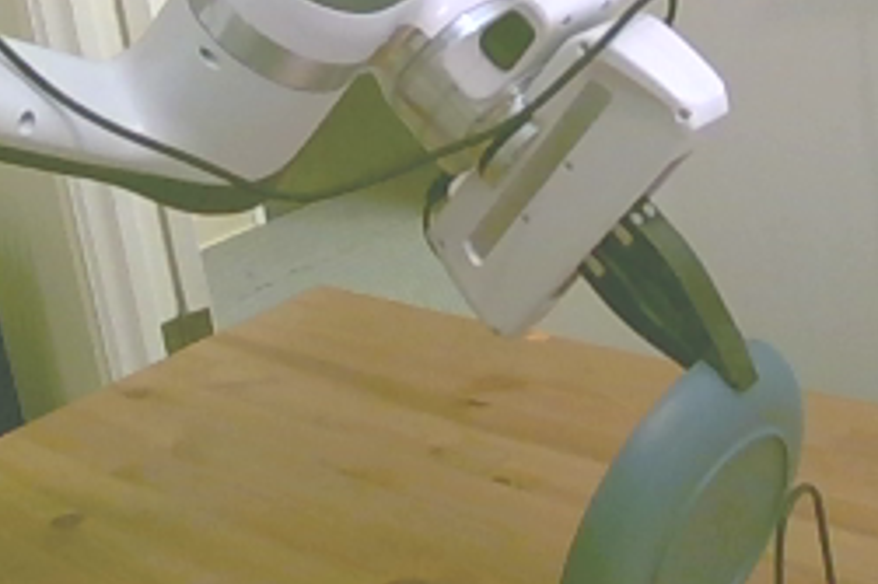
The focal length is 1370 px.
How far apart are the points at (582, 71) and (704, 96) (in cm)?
6.0
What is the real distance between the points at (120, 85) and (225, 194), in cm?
7.2
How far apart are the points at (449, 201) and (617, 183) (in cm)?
11.5
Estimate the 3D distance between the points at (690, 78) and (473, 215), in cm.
15.7
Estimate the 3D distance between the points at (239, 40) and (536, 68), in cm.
13.9
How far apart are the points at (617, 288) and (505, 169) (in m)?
0.082
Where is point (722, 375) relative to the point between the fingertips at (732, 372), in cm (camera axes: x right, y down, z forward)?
-0.6, 0.0, -0.9
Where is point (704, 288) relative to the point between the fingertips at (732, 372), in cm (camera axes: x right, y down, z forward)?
-1.3, -4.0, 0.3
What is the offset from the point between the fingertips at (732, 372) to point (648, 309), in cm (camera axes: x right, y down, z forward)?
-4.0, -3.0, 0.8
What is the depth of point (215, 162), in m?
0.658
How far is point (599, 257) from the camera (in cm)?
68.4
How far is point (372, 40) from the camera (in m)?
0.640
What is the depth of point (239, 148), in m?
0.654
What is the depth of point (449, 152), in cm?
68.6
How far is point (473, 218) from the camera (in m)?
0.726
